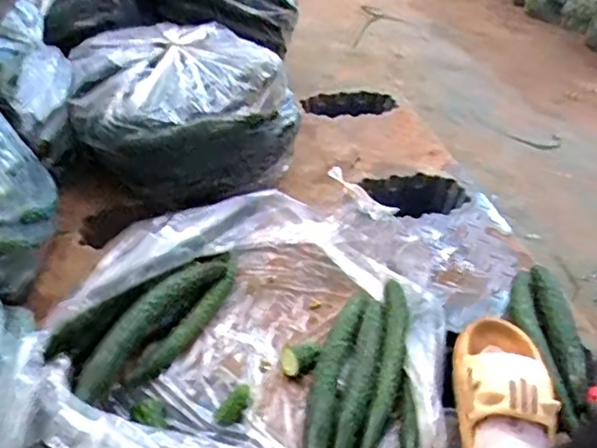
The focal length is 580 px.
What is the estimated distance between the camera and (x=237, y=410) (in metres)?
0.719

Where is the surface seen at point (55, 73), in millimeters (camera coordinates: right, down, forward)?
(-462, -286, 1112)

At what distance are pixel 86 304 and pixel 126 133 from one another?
1.114 feet

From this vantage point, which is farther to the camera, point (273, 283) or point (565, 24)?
point (565, 24)

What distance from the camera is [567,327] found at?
0.822 m

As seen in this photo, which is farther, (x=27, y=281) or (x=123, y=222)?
(x=123, y=222)

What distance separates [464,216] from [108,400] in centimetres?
68.6

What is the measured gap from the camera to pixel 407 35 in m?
2.079

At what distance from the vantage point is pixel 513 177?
1.447 m

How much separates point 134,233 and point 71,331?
220 millimetres

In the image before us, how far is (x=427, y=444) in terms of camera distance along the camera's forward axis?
24.66 inches

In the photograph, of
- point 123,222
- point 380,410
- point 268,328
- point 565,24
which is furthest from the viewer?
point 565,24

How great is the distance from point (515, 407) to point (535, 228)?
27.70 inches

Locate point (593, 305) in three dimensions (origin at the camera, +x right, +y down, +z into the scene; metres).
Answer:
(0.546, 0.151, 1.079)

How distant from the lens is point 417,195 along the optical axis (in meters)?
1.141

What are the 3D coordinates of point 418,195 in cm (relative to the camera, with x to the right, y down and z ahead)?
(23.6, -5.6, 114.3)

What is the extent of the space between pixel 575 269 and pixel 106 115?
0.927 m

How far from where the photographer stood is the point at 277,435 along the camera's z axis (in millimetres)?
693

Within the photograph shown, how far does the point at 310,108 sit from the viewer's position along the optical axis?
1.495 metres

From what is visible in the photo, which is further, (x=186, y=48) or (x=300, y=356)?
(x=186, y=48)

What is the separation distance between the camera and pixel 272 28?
141.1 centimetres

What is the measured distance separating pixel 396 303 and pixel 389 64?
1271mm

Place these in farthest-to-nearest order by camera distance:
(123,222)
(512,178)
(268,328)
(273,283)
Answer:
(512,178) > (123,222) > (273,283) > (268,328)
